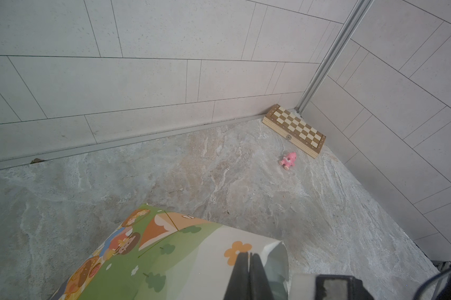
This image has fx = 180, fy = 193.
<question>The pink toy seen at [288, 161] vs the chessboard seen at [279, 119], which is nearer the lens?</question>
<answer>The pink toy.</answer>
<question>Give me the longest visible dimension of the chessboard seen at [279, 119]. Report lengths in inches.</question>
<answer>9.6 inches.</answer>
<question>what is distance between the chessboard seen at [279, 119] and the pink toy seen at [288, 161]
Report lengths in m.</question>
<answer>0.188 meters.</answer>
